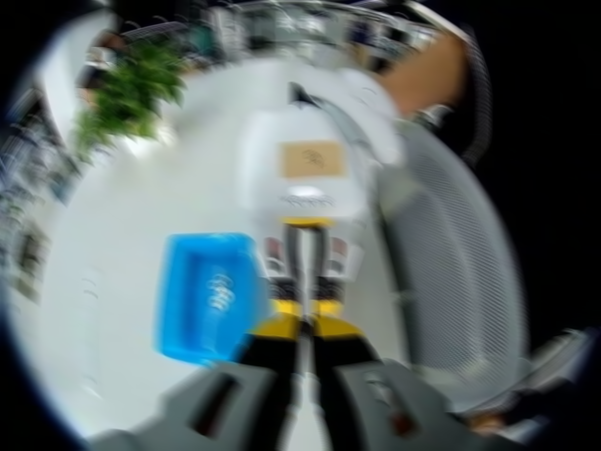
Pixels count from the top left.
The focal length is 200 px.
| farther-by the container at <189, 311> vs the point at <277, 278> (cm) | 7.3 |
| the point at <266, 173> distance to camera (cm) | 7.8 |
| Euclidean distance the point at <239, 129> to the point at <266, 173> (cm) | 49.8 |
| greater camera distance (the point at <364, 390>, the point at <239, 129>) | point at <239, 129> |
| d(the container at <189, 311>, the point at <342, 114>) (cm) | 29.5 |
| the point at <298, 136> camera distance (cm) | 7.7 |
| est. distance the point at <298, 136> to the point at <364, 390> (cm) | 9.5 |
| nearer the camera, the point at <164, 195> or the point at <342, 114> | point at <342, 114> |
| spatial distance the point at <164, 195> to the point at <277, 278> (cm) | 35.3 |
